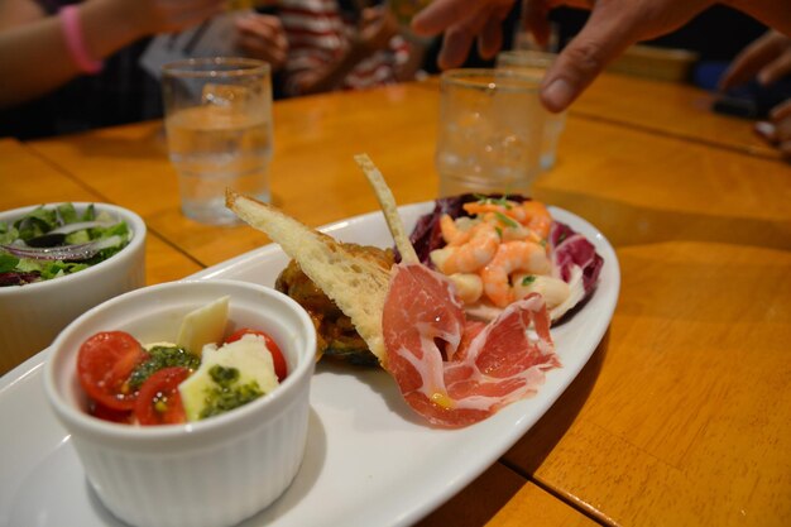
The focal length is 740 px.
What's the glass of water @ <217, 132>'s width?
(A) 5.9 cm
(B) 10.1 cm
A
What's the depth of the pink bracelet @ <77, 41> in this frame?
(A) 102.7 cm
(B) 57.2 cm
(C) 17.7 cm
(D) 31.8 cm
B
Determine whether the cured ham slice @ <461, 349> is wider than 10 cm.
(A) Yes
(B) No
B
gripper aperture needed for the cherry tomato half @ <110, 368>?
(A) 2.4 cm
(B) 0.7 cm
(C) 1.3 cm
A
